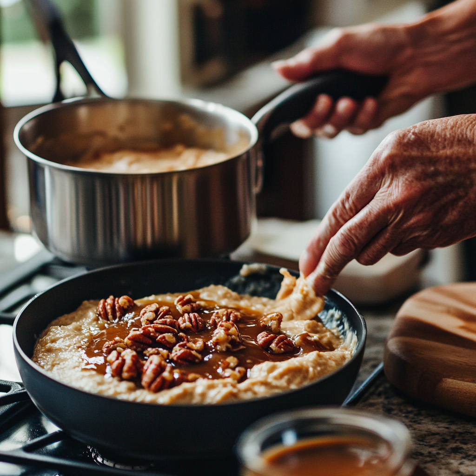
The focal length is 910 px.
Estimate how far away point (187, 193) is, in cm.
79.6
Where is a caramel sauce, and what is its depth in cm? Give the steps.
Location: (208, 355)
Edges: (92, 338), (332, 349)
Size in pixels = sqrt((332 - 92)^2 + (349 - 338)^2) = 240 px
Real size ≈ 18.5 cm
Distance from the camera = focal length * real size / size in pixels = 910 * 18.5 / 240 = 70.1 cm
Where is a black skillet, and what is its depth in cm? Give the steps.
Location: (163, 419)
Edges: (18, 366), (358, 366)
Size in pixels = 358 - 18 = 340 px
Real size ≈ 22.2 cm
Distance from the camera = focal length * real size / size in pixels = 910 * 22.2 / 340 = 59.4 cm
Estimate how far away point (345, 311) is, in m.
0.729
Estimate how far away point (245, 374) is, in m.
0.659
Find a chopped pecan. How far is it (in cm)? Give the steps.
Location: (159, 374)
Edges: (143, 369), (181, 382)
Size in pixels = sqrt((181 - 143)^2 + (382 - 369)^2) = 40 px
Real size ≈ 2.8 cm
Distance from the camera = focal length * real size / size in pixels = 910 * 2.8 / 40 = 63.7 cm
